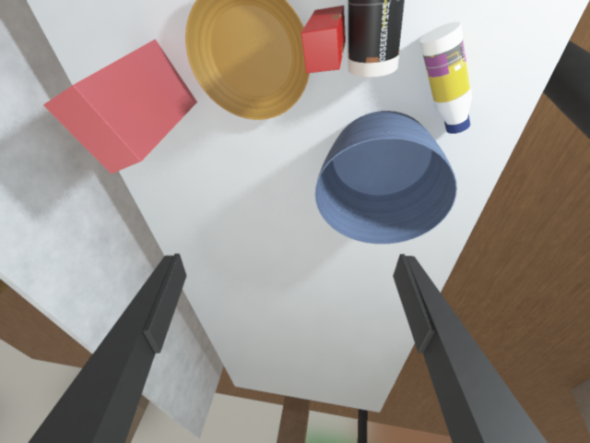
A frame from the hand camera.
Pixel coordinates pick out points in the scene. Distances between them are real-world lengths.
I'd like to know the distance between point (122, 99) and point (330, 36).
9.7 inches

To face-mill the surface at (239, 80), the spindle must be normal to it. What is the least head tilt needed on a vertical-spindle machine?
0 deg

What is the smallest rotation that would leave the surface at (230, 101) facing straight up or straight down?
34 deg

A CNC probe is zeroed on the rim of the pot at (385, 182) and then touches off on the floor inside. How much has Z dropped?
4.0 inches

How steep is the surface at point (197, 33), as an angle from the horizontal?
34 deg

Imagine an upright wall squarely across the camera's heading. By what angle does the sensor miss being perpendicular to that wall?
46 deg

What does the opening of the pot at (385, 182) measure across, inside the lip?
7.1 inches

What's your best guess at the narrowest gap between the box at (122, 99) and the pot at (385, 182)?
8.3 inches

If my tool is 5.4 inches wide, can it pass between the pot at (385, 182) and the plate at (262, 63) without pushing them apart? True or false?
False

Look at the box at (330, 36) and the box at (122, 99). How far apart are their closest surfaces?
8.1 inches

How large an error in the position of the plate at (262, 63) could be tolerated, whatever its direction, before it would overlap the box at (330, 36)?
0.3 inches

